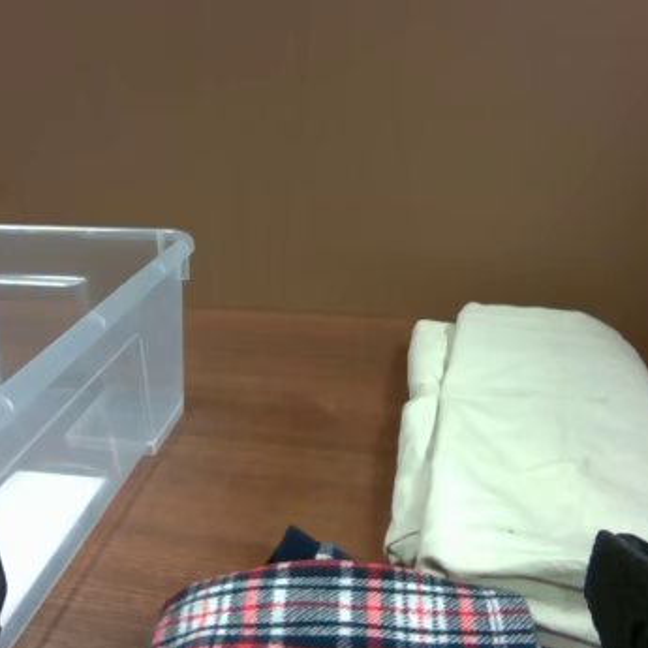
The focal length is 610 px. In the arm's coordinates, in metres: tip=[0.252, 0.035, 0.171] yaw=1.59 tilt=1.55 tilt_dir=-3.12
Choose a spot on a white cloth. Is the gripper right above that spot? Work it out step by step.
White cloth: at (547, 459)
Going straight down, the gripper lands: below the image
Error right in the image ≈ 0.133 m
Error up in the image ≈ 0.215 m
Image right, in the arm's axes = (cos(yaw), sin(yaw)) = (cos(1.59), sin(1.59)) = (-0.019, 1.000)
Image up, in the arm's axes = (-sin(yaw), cos(yaw)) = (-1.000, -0.019)
Move = error right × image right + error up × image up = 0.133 × (-0.019, 1.000) + 0.215 × (-1.000, -0.019) = (-0.218, 0.129) m
Target = tip + move = (0.252, 0.035) + (-0.218, 0.129) = (0.034, 0.164) m
Length of the move = √((-0.218)² + 0.129²) = 0.253 m
Lined up (within 0.02 m)? 0.253 ≥ 0.02, so no
